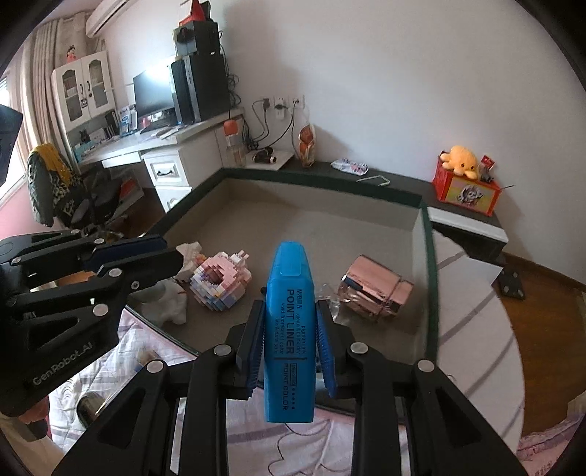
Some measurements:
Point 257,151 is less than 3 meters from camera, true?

Yes.

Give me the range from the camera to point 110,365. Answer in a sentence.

The depth is 0.152 meters.

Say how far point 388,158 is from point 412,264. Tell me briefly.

Somewhere around 1.014 meters.

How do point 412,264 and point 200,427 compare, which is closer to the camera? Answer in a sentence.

Point 200,427 sits closer.

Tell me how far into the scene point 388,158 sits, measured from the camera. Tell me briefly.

1.017 meters, roughly.

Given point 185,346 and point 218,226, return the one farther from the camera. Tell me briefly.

Point 218,226, I'd say.

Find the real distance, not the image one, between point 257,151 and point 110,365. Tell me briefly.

approx 1.214 meters

